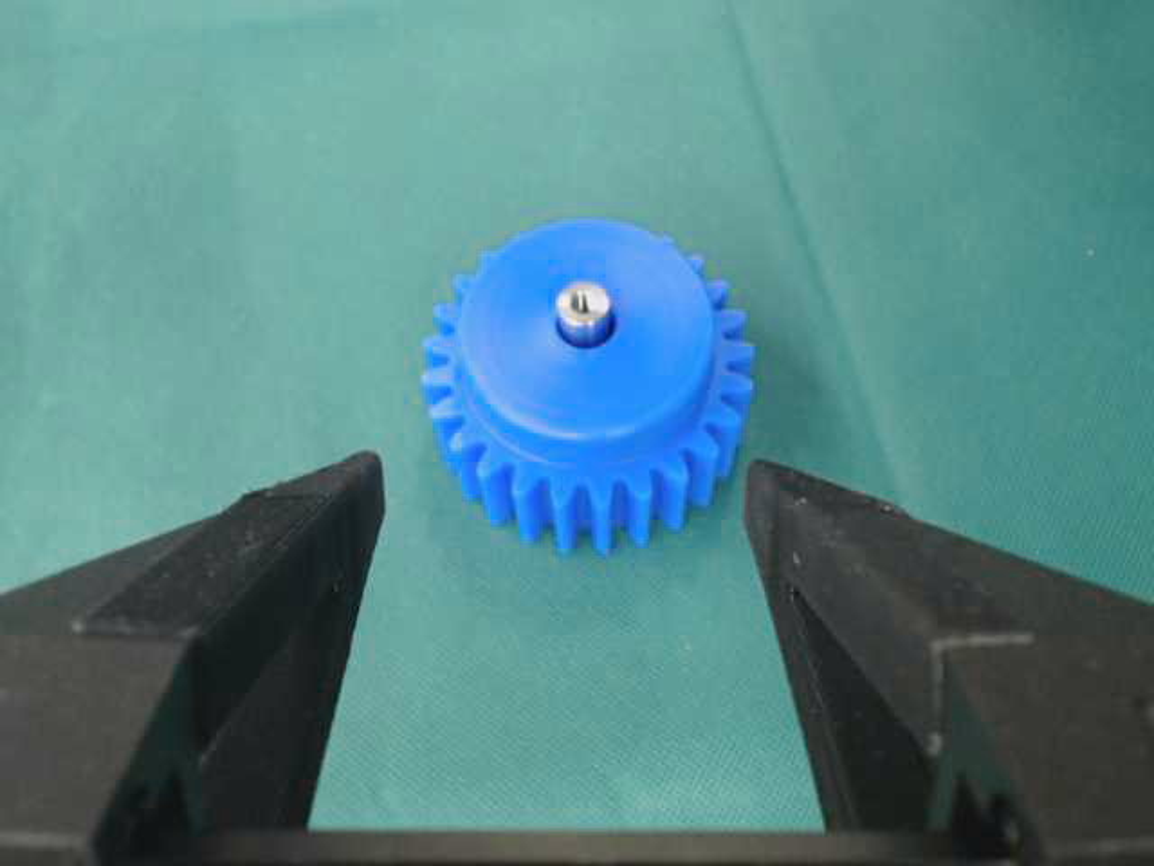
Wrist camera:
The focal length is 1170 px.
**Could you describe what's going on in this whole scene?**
A bright blue toothed gear sits on a green fabric surface, with a shiny metal pin poking up through its center. Two dark gripper fingers reach in from the lower left and lower right, open and not touching the gear. The cloth has a few faint creases and there is little else around.

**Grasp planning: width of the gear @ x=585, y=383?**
78 mm.

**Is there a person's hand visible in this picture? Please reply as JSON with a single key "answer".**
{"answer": "no"}

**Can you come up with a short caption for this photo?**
Blue gear between dark gripper fingers

